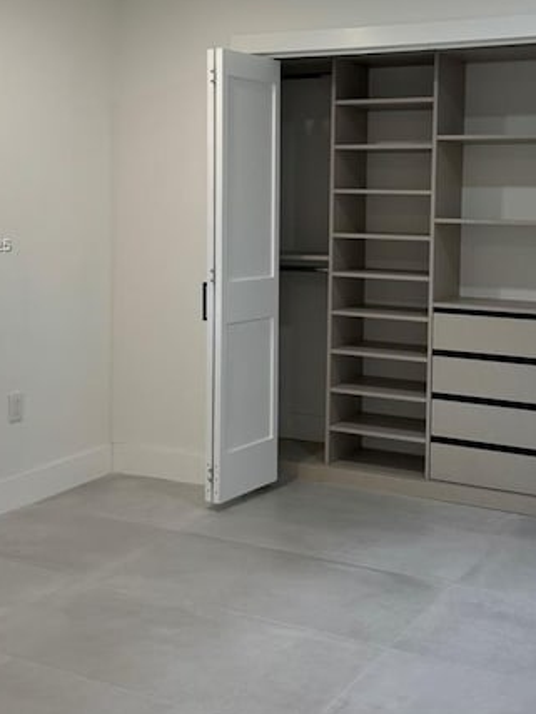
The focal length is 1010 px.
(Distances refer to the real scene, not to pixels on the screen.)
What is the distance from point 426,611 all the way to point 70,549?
4.94 feet

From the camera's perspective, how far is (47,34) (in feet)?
15.6

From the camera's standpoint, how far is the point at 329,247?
17.7 ft

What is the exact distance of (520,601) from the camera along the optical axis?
375cm

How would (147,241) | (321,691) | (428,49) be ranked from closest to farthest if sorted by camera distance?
(321,691) → (428,49) → (147,241)

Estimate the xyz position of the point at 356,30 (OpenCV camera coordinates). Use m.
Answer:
(0.40, -1.49, 4.49)

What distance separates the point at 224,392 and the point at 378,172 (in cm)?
161

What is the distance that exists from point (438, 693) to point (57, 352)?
2.69m

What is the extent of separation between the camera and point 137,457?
5.46 meters

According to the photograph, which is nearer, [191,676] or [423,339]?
[191,676]

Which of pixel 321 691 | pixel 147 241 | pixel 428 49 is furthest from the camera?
pixel 147 241

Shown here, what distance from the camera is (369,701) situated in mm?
3041

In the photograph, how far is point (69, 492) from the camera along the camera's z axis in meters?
5.14

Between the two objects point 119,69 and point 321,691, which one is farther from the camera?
point 119,69

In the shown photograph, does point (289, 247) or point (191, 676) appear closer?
point (191, 676)

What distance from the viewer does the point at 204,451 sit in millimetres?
5244

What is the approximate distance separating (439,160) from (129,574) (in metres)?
2.40

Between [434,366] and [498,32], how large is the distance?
1.63 metres

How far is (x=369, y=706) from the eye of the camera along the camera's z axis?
9.88ft

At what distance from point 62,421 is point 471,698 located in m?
2.72

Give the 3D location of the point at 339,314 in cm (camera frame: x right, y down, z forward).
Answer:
(38, -23, 533)

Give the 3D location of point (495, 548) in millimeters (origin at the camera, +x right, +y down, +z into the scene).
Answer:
(953, 793, 4303)

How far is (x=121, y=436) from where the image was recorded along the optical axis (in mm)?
5496
